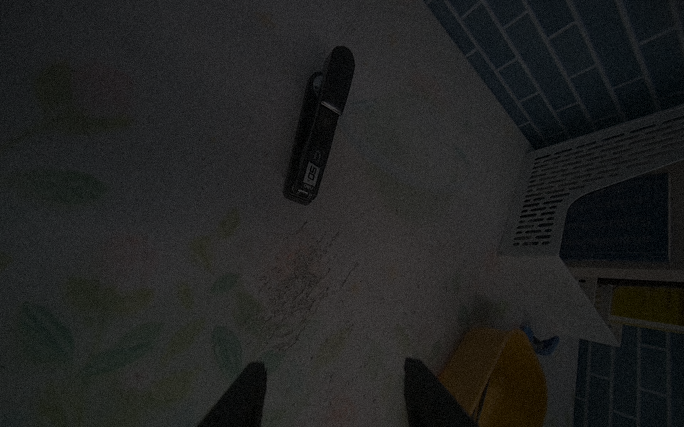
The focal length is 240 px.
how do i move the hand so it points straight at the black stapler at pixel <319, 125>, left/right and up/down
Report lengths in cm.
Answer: left 1.6 cm, then up 6.2 cm
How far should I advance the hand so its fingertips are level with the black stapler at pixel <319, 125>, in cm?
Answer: 19.1 cm
